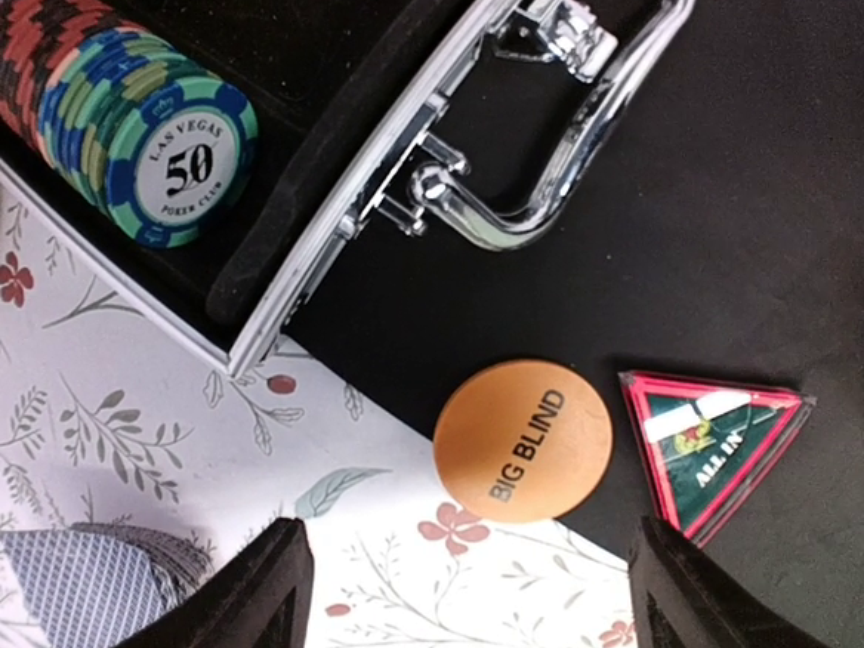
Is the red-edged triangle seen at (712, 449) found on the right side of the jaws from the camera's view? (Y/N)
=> Y.
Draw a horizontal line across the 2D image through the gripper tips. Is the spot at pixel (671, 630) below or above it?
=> Below.
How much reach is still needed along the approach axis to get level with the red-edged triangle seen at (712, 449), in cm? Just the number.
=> 3.7
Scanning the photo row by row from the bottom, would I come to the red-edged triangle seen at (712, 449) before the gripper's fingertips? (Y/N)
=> N.
